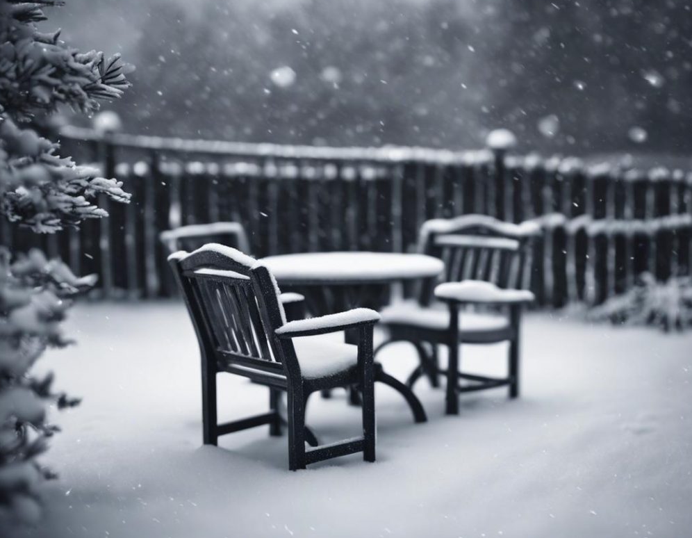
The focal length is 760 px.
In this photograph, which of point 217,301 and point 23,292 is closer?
point 23,292

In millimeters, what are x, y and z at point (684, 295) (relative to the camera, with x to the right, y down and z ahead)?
(2994, 231, 6738)

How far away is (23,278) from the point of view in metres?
2.36

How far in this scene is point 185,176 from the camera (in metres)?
7.91

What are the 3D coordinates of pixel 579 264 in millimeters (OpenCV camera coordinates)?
(2246, -43, 7312)

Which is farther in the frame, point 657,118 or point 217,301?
point 657,118

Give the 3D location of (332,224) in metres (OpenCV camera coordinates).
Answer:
(-0.14, -0.46, 7.80)

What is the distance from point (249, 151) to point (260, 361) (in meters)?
5.14

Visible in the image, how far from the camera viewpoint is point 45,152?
272 cm

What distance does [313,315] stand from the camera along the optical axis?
14.5 ft

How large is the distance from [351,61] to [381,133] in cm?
169

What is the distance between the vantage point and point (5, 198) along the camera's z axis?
2429 millimetres

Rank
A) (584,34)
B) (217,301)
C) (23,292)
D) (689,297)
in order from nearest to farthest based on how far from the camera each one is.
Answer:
(23,292)
(217,301)
(689,297)
(584,34)

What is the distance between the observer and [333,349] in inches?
139

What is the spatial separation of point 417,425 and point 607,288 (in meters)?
3.92

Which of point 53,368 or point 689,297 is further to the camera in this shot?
point 689,297

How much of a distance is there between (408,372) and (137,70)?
42.3 feet

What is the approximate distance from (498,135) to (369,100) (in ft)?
31.4

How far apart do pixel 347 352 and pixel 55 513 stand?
136 cm

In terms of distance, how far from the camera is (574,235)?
7.34 meters

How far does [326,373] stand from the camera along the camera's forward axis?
3222mm

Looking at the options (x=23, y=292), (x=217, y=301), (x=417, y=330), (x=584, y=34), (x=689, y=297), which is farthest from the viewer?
(x=584, y=34)

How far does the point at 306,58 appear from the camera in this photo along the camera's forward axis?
16.5 metres
